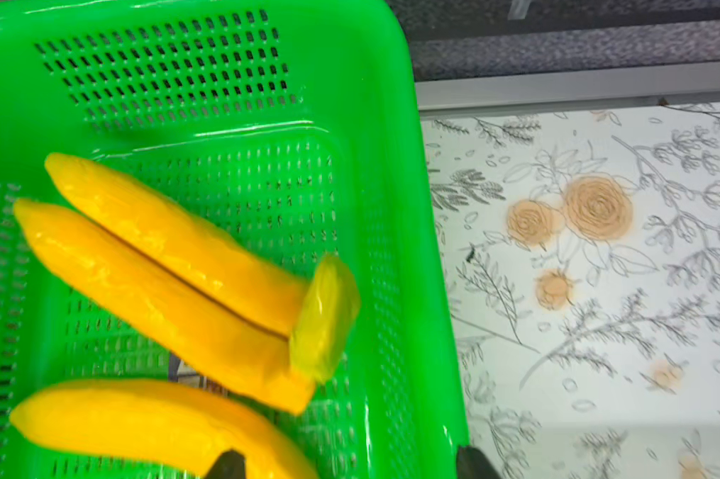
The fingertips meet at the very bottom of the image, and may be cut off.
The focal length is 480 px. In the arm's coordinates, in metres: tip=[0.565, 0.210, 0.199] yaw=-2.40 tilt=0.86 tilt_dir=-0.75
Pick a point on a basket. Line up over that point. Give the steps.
Basket: pixel (394, 106)
Where the gripper would land: (376, 441)
Error right in the image ≈ 0.014 m
Error up in the image ≈ 0.123 m
Image right, in the arm's axes = (cos(yaw), sin(yaw)) = (cos(-2.40), sin(-2.40)) = (-0.737, -0.675)
Image up, in the arm's axes = (-sin(yaw), cos(yaw)) = (0.675, -0.737)
Move = error right × image right + error up × image up = 0.014 × (-0.737, -0.675) + 0.123 × (0.675, -0.737) = (0.073, -0.100) m
Goal = tip + move = (0.565, 0.210) + (0.073, -0.100) = (0.638, 0.110) m
Length of the move = √(0.073² + (-0.100)²) = 0.124 m
Already lined up (within 0.02 m)? 0.124 ≥ 0.02, so no
